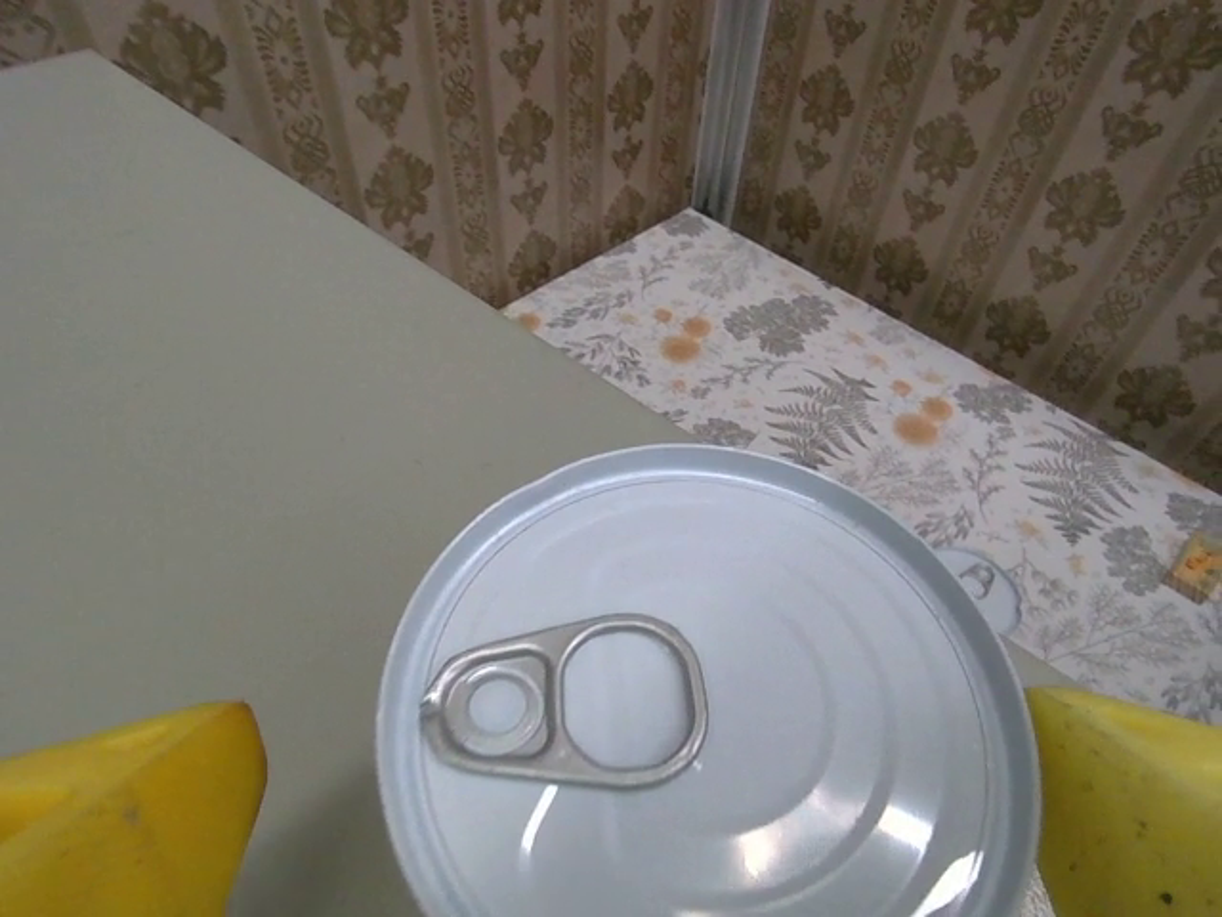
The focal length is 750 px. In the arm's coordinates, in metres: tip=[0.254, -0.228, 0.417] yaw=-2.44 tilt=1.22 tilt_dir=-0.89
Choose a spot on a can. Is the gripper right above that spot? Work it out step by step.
Can: at (821, 686)
Going straight down, the gripper lands at: (631, 731)
Error right in the picture ≈ 0.023 m
Error up in the picture ≈ 0.003 m
Picture right, in the arm's axes = (cos(yaw), sin(yaw)) = (cos(-2.44), sin(-2.44)) = (-0.764, -0.645)
Picture up, in the arm's axes = (-sin(yaw), cos(yaw)) = (0.645, -0.764)
Move = error right · picture right + error up · picture up = 0.023 · (-0.764, -0.645) + 0.003 · (0.645, -0.764) = (-0.016, -0.017) m
Target = tip + move = (0.254, -0.228) + (-0.016, -0.017) = (0.238, -0.245) m
Distance to move = √((-0.016)² + (-0.017)²) = 0.023 m
Lined up (within 0.02 m)? 0.023 ≥ 0.02, so no
